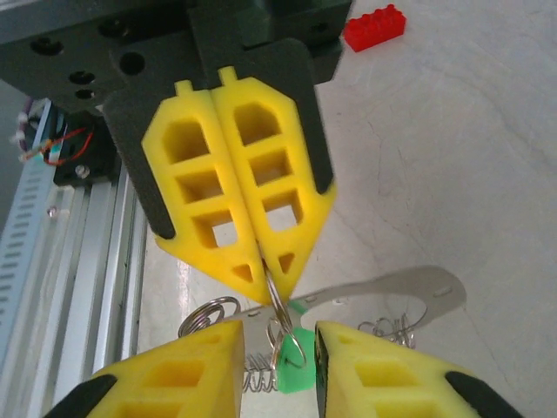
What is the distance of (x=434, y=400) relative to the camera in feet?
0.184

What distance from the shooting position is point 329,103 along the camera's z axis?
365 mm

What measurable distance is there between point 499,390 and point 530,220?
13.5 centimetres

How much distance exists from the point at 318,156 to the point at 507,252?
25.0 cm

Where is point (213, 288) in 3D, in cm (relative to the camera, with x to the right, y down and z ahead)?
(-5.0, 6.5, 28.4)

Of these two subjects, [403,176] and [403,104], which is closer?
[403,176]

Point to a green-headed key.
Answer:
(295, 366)

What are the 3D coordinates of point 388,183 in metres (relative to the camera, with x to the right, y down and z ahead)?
(0.103, -0.024, 0.309)

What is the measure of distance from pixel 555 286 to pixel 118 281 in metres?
0.348

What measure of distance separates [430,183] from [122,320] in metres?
0.291

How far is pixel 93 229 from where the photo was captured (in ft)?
1.085

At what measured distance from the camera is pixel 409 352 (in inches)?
2.80

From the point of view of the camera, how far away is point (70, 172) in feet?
1.160

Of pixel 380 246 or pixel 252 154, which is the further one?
pixel 380 246

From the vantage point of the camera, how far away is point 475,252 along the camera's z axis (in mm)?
269

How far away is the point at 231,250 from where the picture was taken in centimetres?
9.1

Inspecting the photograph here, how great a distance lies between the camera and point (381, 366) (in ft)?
0.230

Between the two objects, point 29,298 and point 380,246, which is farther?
point 29,298
